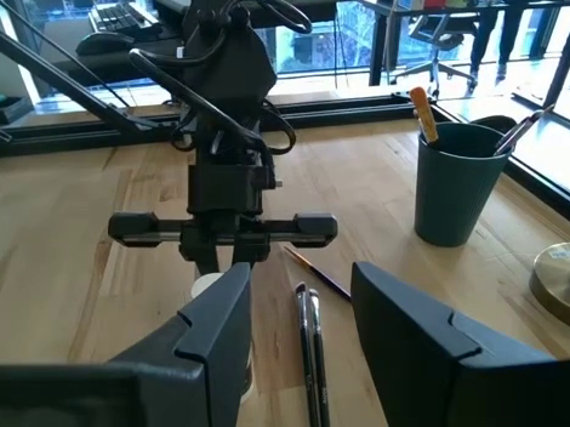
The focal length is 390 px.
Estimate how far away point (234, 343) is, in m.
0.075
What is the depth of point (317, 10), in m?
1.019
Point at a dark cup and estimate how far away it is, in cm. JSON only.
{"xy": [459, 165], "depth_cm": 33.8}
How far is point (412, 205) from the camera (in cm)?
46.5
